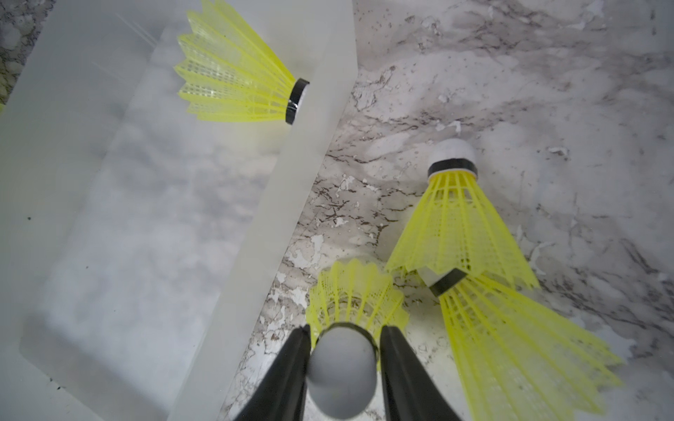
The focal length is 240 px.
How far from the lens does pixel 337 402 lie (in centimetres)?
7.5

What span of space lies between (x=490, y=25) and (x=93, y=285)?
1.082ft

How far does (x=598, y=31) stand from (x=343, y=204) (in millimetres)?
189

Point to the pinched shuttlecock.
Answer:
[355,291]

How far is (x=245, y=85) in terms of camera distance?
13.0 cm

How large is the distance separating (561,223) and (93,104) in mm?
350

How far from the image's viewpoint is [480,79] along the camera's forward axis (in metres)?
0.154

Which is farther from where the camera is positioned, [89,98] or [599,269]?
[89,98]

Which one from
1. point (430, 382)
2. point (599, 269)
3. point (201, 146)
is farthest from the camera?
point (201, 146)

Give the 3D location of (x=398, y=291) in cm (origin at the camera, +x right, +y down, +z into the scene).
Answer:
(3.7, 4.7, 14.5)

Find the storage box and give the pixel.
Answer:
(288, 204)

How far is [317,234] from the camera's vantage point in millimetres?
157

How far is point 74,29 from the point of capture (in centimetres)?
20.5

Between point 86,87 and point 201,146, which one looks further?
point 86,87

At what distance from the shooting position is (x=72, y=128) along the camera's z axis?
194mm

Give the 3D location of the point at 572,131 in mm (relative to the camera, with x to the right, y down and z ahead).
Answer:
(142, -44, 143)

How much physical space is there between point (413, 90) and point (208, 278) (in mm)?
184

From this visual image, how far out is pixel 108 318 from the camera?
0.170 metres

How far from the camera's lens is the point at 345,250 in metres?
0.153
